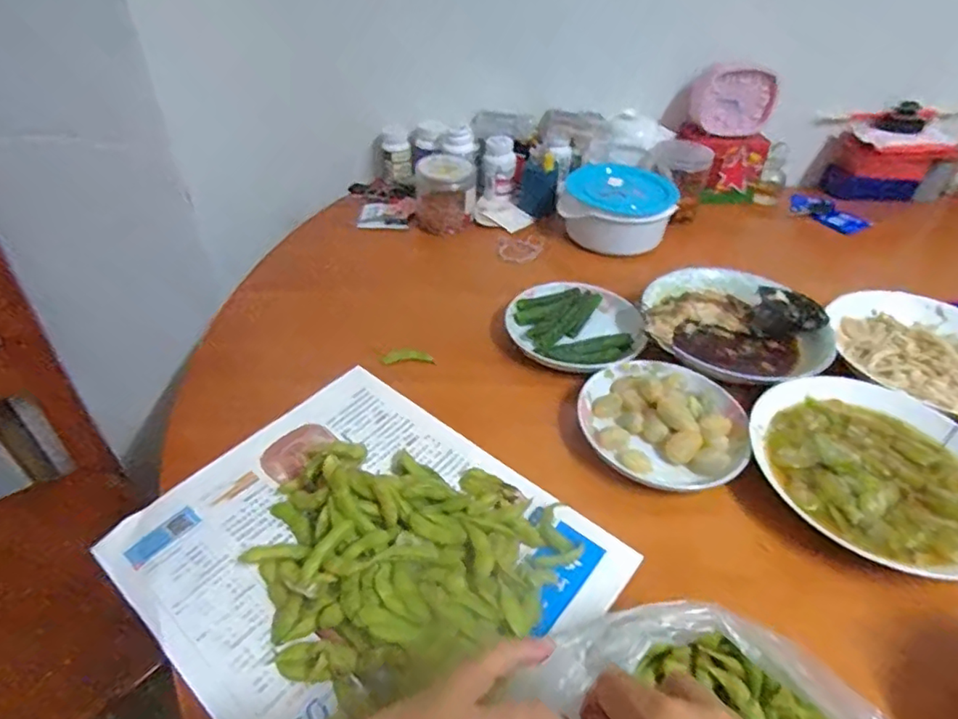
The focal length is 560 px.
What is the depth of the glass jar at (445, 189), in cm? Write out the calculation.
Opposite edges: (445, 153), (445, 234)
True size ≈ 11.6 cm
Apparent size = 234 − 153 = 81 px
Depth = focal length × true size ÷ apparent size = 560 × 11.6 ÷ 81 = 80.2 cm
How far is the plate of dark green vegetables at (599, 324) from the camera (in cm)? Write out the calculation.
Opposite edges: (504, 326), (646, 335)
True size ≈ 16.1 cm
Apparent size = √((646 − 504)² + (335 − 326)²) = 142 px
Depth = focal length × true size ÷ apparent size = 560 × 16.1 ÷ 142 = 63.5 cm
